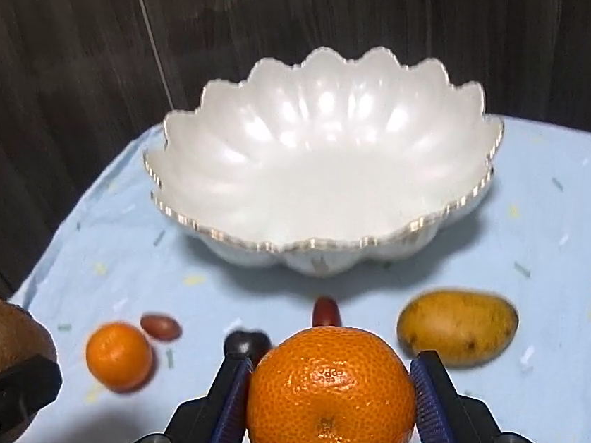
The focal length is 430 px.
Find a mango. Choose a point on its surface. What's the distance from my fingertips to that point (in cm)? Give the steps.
Where the fingertips would meet: at (334, 367), depth ≈ 12.9 cm
Mango: at (458, 329), depth ≈ 23.2 cm
Forward = object depth − fingertip depth = 23.2 − 12.9 = 10.3 cm
Right of the fingertips ≈ 7.0 cm
Down from the fingertips ≈ 0.9 cm
Distance = √(forward² + right² + down²) = √(10.3² + 7.0² + 0.9²) = 12.5 cm
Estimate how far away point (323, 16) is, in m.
0.581
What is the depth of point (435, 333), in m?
0.234
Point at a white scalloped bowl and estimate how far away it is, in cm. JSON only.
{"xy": [324, 168], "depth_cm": 39.0}
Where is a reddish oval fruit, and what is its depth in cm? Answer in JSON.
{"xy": [160, 325], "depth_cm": 27.6}
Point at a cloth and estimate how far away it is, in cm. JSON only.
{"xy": [571, 271], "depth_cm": 28.5}
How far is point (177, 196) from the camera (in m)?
0.324
